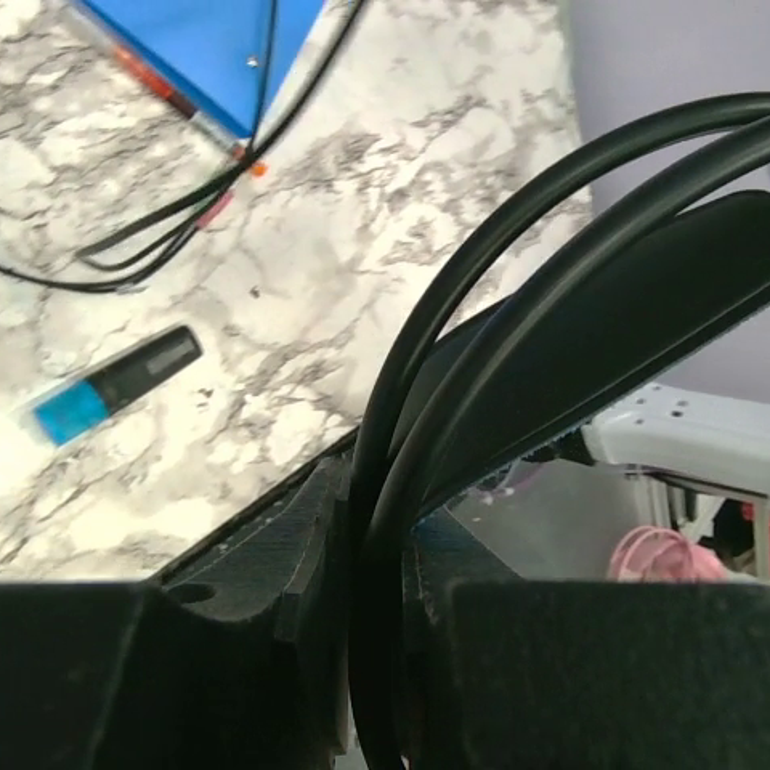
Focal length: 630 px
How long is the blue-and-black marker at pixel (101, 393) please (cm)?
10.5

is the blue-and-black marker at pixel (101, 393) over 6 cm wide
no

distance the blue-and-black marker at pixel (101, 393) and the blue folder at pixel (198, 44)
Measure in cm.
22.3

